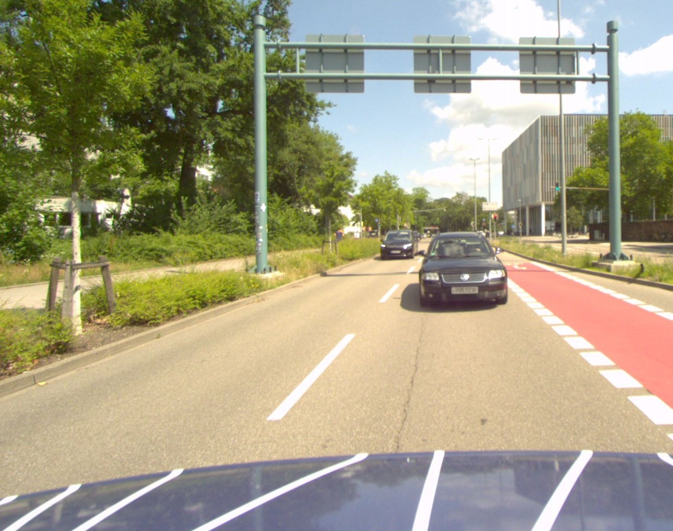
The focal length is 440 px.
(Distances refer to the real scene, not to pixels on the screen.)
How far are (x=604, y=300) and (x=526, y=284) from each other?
318 cm

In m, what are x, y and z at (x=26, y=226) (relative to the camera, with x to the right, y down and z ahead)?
(-9.74, -1.39, 17.14)

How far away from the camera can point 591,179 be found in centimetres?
4355

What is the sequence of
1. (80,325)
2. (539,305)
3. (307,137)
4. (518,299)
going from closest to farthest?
1. (80,325)
2. (539,305)
3. (518,299)
4. (307,137)

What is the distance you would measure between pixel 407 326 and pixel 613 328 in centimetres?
338

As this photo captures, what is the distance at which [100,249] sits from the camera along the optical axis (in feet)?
63.1

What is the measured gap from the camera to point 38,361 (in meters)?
6.39

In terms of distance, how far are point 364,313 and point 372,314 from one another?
0.30m

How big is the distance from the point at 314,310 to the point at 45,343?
14.9 feet

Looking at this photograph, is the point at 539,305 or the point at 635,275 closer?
the point at 539,305

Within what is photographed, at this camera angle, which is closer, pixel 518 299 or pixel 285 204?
pixel 518 299

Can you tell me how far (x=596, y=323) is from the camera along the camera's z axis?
6.48 meters

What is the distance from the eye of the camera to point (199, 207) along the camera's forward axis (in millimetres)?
25858

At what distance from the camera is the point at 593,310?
7.51 m

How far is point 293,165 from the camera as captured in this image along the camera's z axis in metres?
36.0

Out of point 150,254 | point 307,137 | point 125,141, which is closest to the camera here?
point 125,141

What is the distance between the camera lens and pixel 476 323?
7262 mm

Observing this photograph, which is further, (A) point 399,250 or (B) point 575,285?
(A) point 399,250

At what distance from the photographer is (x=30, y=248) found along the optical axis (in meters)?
16.5

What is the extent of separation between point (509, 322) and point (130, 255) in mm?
16242

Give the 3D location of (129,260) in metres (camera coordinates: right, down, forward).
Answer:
(-7.49, -0.29, 19.10)

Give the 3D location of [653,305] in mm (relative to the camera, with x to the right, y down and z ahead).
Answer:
(6170, 838, 7419)

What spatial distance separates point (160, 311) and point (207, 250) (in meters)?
13.8
